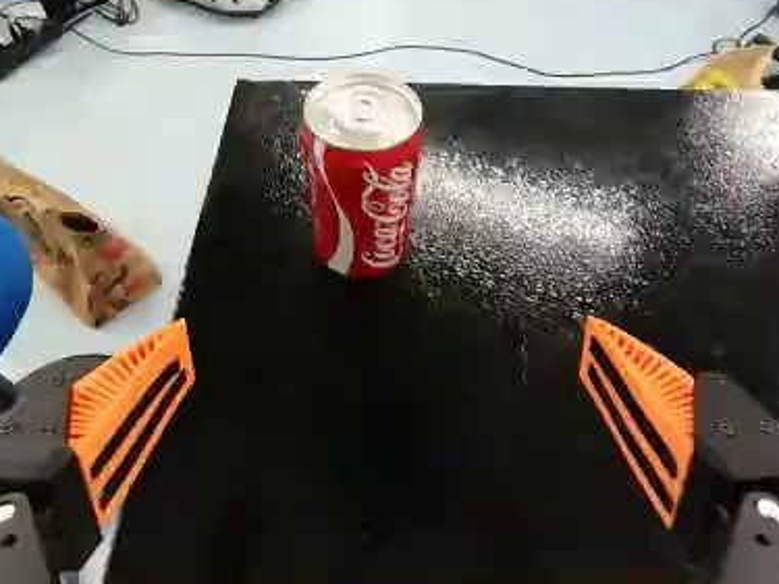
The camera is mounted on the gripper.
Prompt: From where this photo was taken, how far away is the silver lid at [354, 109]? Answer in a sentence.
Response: Measured from the camera, the silver lid at [354, 109] is 23.4 cm away.

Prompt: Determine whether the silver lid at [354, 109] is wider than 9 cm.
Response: No

